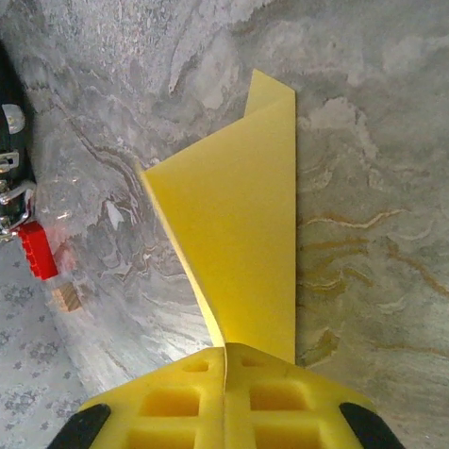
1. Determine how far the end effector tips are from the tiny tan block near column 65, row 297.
around 349 mm
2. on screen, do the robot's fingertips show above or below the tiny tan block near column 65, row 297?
below
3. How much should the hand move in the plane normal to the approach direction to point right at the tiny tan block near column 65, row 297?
left 168 mm, then down 168 mm
